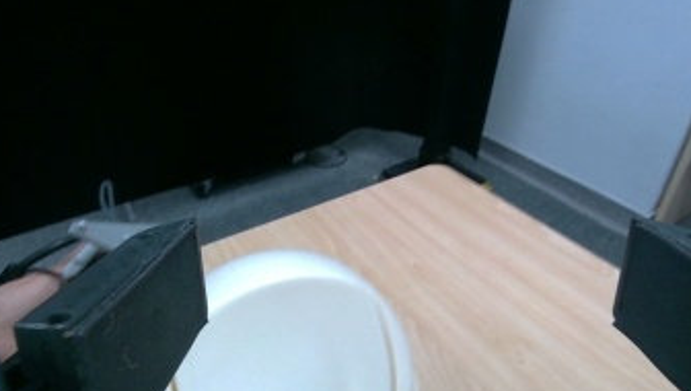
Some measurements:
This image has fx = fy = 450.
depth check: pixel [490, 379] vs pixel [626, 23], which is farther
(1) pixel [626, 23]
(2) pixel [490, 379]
1
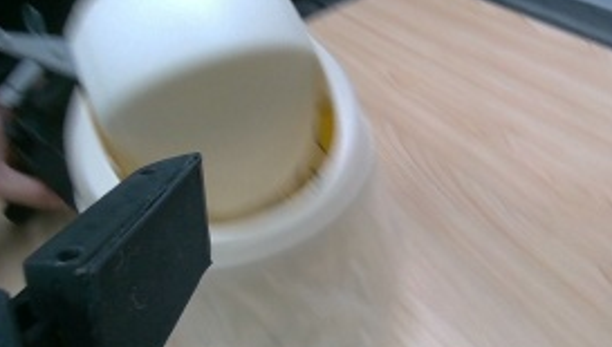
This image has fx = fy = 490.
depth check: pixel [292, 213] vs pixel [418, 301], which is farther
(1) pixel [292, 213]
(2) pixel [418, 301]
2
